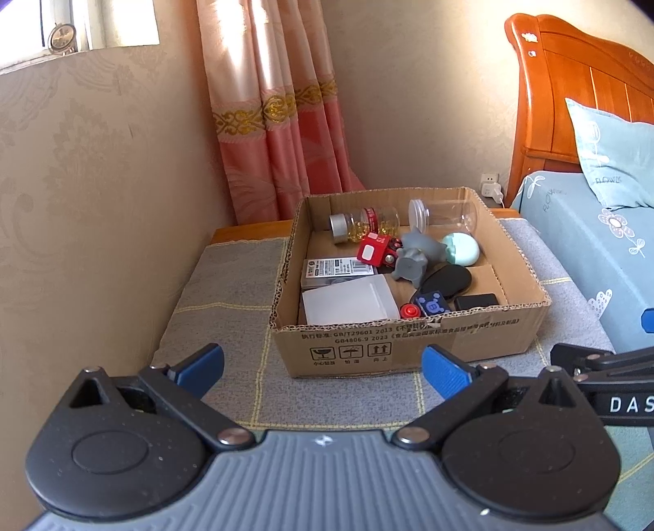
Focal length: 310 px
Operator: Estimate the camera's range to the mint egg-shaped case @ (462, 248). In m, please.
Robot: 0.350 m
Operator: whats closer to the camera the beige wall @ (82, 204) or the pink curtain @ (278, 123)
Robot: The beige wall
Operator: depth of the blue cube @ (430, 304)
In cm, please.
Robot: 28.2 cm
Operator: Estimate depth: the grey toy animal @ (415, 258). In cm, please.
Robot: 31.1 cm
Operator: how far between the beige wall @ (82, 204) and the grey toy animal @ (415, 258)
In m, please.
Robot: 0.352 m
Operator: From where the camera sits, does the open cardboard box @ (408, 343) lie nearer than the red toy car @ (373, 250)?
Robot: Yes
